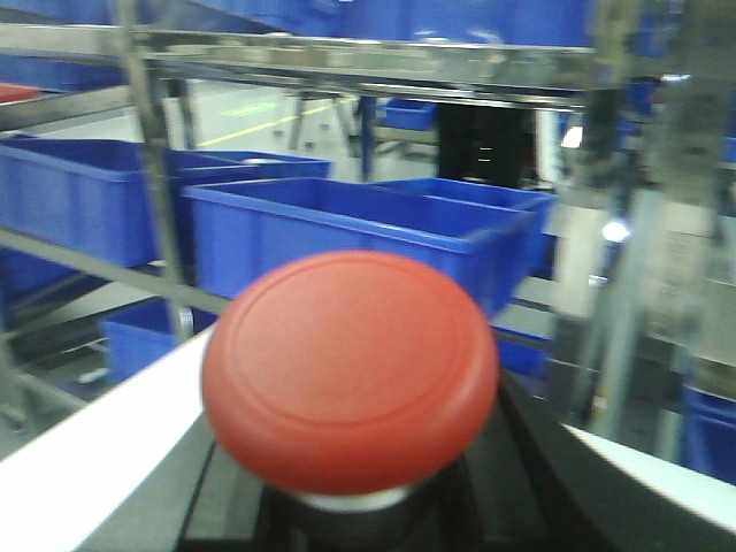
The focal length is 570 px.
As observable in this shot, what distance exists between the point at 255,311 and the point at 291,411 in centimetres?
1.9

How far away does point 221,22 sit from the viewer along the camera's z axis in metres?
0.957

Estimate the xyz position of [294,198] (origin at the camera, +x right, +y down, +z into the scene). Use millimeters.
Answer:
(-143, -121, 1097)

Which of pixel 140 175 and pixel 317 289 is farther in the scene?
pixel 140 175

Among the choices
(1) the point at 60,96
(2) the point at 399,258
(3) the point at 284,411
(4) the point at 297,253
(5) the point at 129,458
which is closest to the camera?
(3) the point at 284,411

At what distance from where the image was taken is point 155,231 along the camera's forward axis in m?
1.008

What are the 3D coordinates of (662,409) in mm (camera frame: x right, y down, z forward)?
(338, 172, 660)

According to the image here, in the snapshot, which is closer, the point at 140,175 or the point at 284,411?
the point at 284,411

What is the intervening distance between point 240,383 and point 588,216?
57.8 centimetres

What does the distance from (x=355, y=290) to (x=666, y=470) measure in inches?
21.08

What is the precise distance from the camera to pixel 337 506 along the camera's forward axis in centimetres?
7.5

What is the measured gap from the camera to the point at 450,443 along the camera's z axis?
72 millimetres

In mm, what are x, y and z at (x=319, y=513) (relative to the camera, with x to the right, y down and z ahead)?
(-7, 34, 77)

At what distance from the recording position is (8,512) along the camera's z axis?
0.473m

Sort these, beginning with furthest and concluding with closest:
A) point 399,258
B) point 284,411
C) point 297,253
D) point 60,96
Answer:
point 60,96 > point 297,253 > point 399,258 > point 284,411

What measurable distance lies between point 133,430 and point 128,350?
2.817 feet

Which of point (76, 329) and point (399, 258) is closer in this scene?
point (399, 258)

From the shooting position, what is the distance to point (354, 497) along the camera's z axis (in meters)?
0.072

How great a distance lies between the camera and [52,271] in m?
1.558

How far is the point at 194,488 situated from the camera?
8.4cm

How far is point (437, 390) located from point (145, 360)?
1.383 meters

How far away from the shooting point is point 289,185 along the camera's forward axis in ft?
3.550

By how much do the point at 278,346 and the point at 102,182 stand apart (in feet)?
3.211
